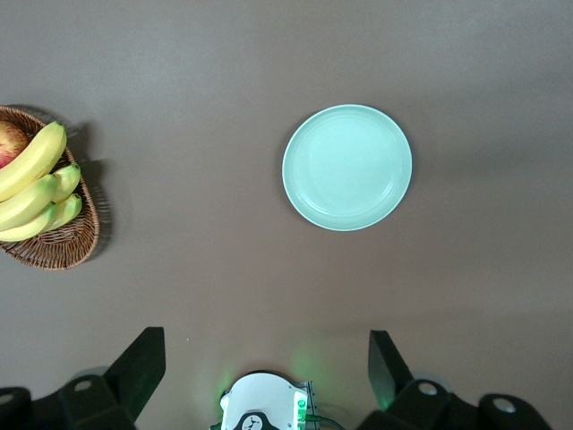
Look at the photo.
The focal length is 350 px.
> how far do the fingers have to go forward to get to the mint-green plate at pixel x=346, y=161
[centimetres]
About 39.7 cm
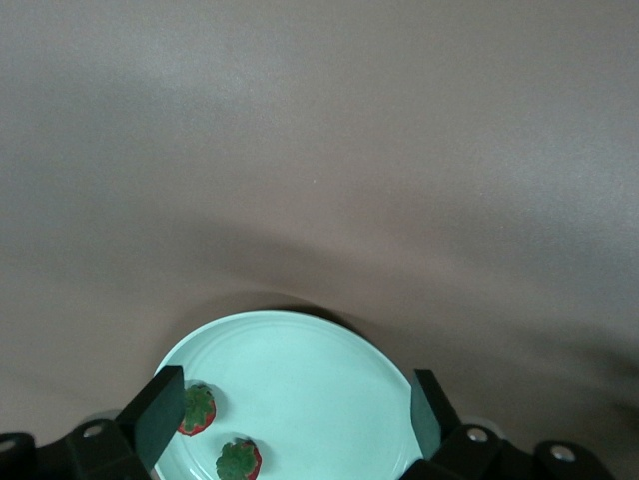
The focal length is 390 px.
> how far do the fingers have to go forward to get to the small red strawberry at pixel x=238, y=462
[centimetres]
About 10.0 cm
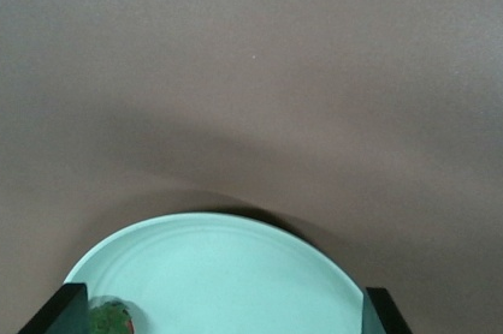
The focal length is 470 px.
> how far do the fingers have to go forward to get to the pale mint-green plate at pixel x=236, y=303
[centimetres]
About 10.6 cm
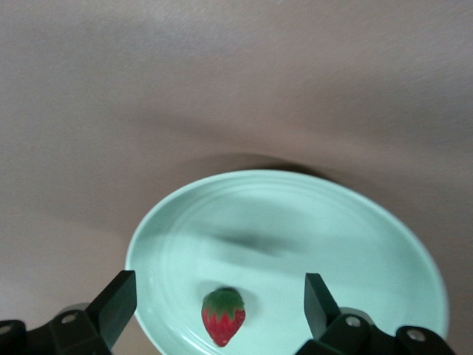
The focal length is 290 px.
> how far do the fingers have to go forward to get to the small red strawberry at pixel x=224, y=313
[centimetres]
About 3.3 cm
